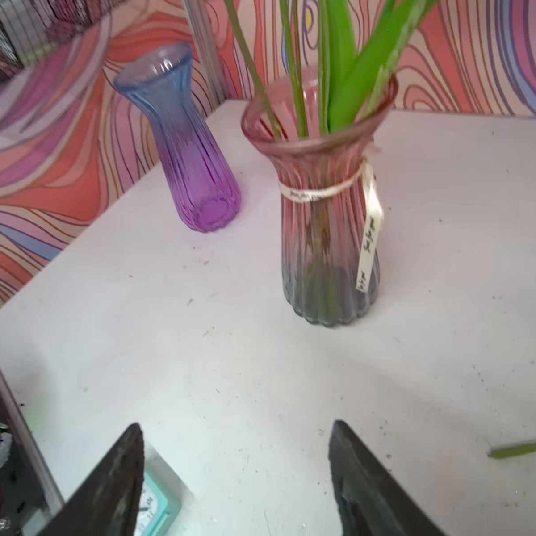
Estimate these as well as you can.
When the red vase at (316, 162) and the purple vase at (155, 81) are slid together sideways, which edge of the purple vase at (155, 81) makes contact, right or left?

right

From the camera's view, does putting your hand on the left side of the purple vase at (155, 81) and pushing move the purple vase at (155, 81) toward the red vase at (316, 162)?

yes

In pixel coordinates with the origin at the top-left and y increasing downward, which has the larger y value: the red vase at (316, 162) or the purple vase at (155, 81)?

the red vase

